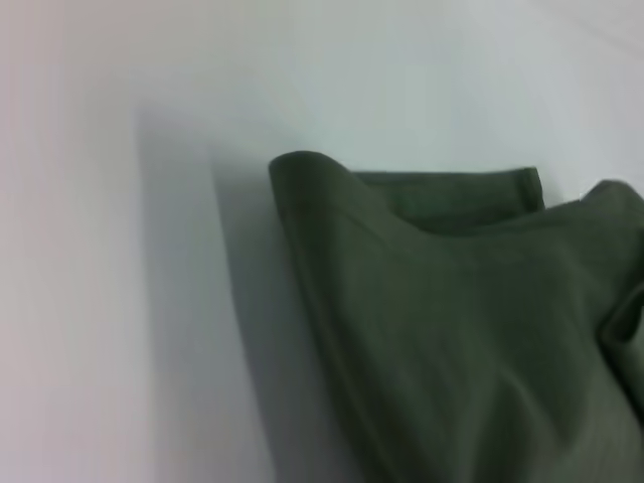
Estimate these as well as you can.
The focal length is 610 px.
the camera and the surface at 62,333 more than 7 cm apart?
[A] Yes
[B] No
[A]

Please tell me the depth of the surface at 37,365 as seen from the camera.
[A] 17 cm
[B] 27 cm
[A]

camera to the surface at 188,152 distance pls
[A] 41 cm
[B] 76 cm
[C] 139 cm
[D] 22 cm
[D]

What's the length of the vector from the surface at 49,263 to the surface at 276,305?
[A] 8 cm
[B] 5 cm
[A]

camera to the surface at 276,305 distance pls
[A] 23 cm
[B] 42 cm
[A]

